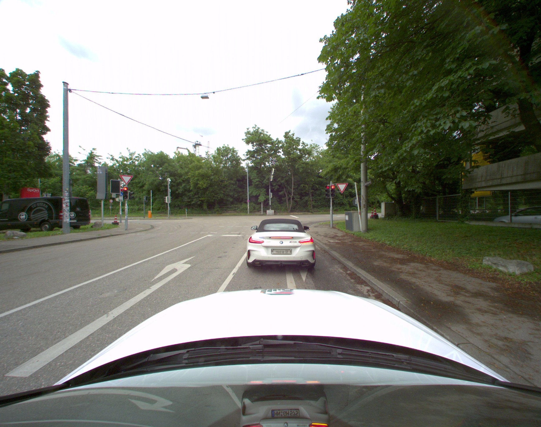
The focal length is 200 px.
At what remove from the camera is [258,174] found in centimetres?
4156

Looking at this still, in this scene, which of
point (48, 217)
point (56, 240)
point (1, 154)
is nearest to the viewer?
point (56, 240)

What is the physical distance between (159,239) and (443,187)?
80.4ft

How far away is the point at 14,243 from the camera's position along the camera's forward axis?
906 centimetres

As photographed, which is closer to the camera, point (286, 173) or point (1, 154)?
point (1, 154)

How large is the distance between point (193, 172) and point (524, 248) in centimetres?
4010

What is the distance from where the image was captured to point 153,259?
6.44m

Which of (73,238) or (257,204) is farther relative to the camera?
(257,204)

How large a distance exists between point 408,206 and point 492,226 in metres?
9.88

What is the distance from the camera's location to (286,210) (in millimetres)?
41113

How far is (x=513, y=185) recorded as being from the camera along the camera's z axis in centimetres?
1024

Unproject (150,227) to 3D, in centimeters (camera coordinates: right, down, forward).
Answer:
(-1091, 136, 1785)

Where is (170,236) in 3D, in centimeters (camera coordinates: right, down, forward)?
(-622, 145, 1213)

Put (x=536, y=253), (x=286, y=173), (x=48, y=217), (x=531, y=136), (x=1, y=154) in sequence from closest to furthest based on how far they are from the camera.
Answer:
(x=536, y=253)
(x=531, y=136)
(x=48, y=217)
(x=1, y=154)
(x=286, y=173)

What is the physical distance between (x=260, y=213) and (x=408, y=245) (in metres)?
34.6

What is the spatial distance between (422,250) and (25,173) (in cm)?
2864

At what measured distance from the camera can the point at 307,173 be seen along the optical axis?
126ft

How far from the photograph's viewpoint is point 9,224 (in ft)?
42.9

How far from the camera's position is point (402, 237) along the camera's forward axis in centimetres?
879

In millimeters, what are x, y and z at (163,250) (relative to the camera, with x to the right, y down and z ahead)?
(-4284, 1466, 7804)

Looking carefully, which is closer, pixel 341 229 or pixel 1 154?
pixel 341 229

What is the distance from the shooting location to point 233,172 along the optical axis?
41.0 meters

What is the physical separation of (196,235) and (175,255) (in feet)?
19.1
